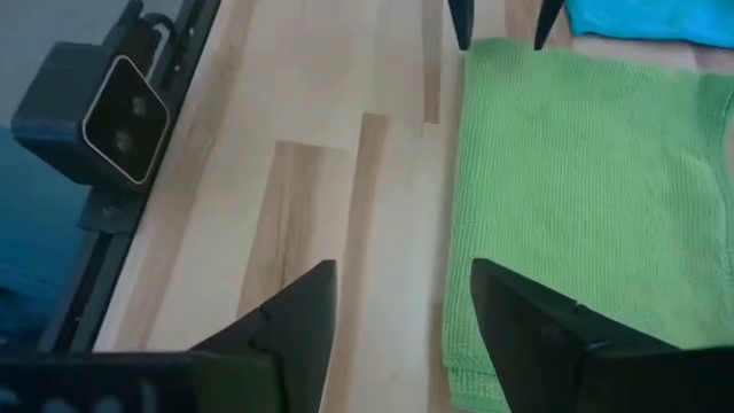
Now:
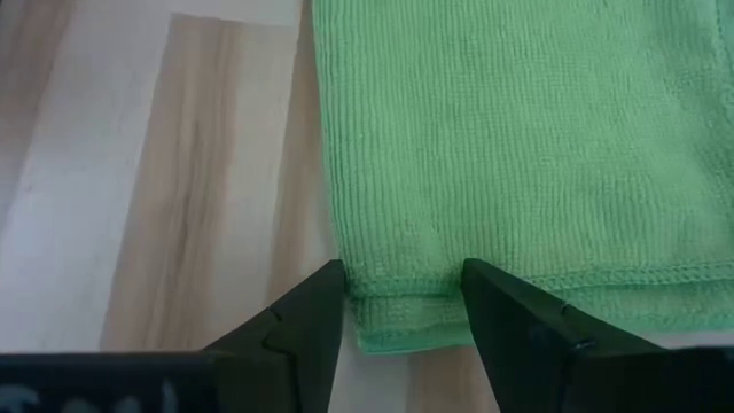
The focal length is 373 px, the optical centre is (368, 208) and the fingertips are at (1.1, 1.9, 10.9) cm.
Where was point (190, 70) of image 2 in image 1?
[287, 178]
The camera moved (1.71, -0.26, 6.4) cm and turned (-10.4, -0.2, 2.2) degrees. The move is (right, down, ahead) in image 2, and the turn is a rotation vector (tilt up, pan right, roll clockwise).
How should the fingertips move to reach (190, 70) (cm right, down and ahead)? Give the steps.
Match in image 1: (287, 178)
Lens distortion: small
Without the rotation = (287, 178) rotated by (10.4, 0.2, -2.2) degrees = (283, 111)
Disparity in x = 283 - 190 = 93 px
Pixels from centre = 283 - 368 = -85 px
Depth = (focal length * move right - pixels from centre * move ahead) / disparity = (373 * 1.71 - (-85) * 6.4) / 93 = (637.83 - (-544)) / 93 = 1181.83 / 93 = 12.7 cm
Right of the camera = (x - centre x) * depth / focal length = (190 - 368) * 12.7 / 373 = -6.1 cm
Down from the camera = (y - centre y) * depth / focal length = (70 - 208) * 12.7 / 373 = -4.7 cm
Offset = (right, down, depth) - fingertips = (-6.1, -4.7, 12.7) - (1.1, 1.9, 10.9) = (-7.2, -6.6, 1.8) cm
Between the fingers? no
